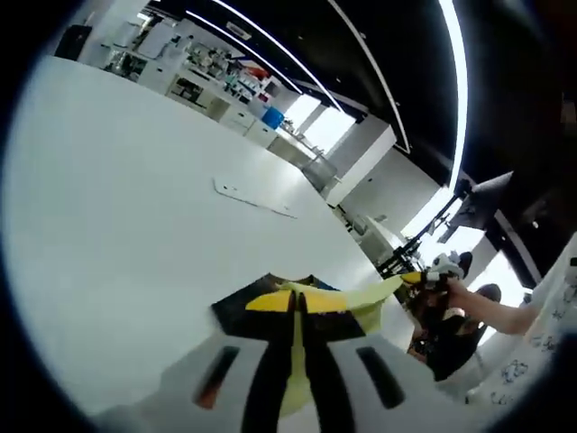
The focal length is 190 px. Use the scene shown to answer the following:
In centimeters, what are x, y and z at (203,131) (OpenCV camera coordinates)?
(-35.2, -30.4, 61.7)

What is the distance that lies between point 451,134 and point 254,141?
339.1cm

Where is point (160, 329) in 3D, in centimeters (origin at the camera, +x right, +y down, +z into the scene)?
(-14.0, 12.2, 12.9)

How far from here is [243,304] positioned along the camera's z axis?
0.228 m

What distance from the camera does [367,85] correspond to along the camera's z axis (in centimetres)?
329.9

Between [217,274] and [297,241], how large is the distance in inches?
10.99

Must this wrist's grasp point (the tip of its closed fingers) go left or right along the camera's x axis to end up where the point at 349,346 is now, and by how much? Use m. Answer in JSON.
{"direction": "right", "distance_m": 0.023}

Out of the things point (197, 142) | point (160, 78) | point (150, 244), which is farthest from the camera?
point (160, 78)

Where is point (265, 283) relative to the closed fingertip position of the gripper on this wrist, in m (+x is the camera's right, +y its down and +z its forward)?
(-0.047, 0.069, 0.171)

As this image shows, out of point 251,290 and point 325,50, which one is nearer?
point 251,290

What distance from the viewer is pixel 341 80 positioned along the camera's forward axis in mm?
3983

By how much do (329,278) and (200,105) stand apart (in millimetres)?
4875

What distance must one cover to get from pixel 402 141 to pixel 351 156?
163.1cm

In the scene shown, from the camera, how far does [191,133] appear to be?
1.753 ft

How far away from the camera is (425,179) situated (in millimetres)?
4241

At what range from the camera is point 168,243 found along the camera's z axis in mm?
220

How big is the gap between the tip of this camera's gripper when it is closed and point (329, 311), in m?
0.042

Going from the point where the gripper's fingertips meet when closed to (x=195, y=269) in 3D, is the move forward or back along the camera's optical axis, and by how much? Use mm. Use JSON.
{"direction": "forward", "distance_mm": 101}

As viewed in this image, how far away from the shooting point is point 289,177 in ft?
3.191

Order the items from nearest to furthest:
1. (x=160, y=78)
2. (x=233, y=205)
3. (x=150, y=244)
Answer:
(x=150, y=244)
(x=233, y=205)
(x=160, y=78)

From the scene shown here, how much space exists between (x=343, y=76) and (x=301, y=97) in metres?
3.094

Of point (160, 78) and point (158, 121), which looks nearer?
point (158, 121)

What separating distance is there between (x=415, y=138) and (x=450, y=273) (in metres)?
4.590

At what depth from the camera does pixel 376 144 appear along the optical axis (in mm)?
4170

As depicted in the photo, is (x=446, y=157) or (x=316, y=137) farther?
(x=316, y=137)

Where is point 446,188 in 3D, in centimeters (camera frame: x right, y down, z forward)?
(398.2, -61.0, 382.2)

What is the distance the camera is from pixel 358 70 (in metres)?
3.009
